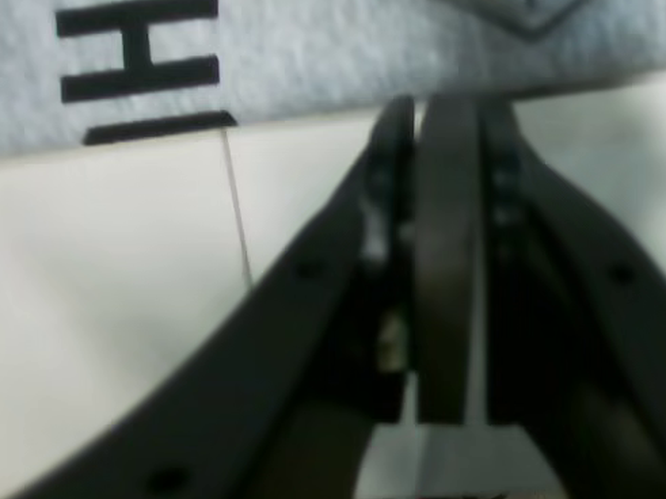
Need to know if the spot at pixel column 239, row 387 is further from the camera than the spot at pixel column 178, row 331. Yes or no? no
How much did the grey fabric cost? I can't tell the grey fabric's price from a photo.
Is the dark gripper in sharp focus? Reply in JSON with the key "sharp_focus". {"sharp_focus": false}
How far from the camera would you say the point at column 140, row 48 is? Reply in plain English. That's 15.0 cm.
How far into the scene is the spot at pixel column 369, row 242, counting from the camera? Reply in plain English. The camera is 8.8 cm from the spot at pixel column 369, row 242.
Is the spot at pixel column 216, row 444 located more distant from the camera compared to the spot at pixel column 110, row 232? Yes or no? no
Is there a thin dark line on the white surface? Yes, there is.
